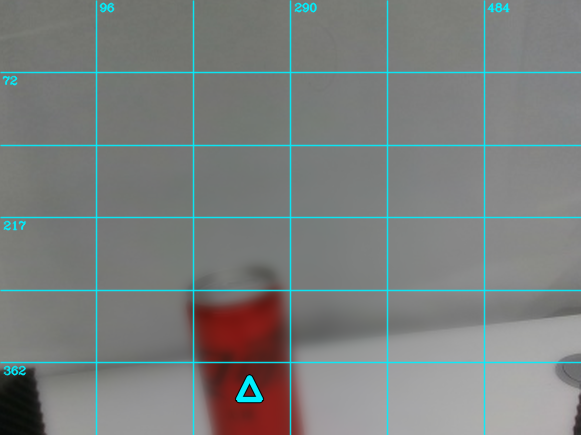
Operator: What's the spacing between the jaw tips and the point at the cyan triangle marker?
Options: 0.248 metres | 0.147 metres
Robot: 0.248 metres
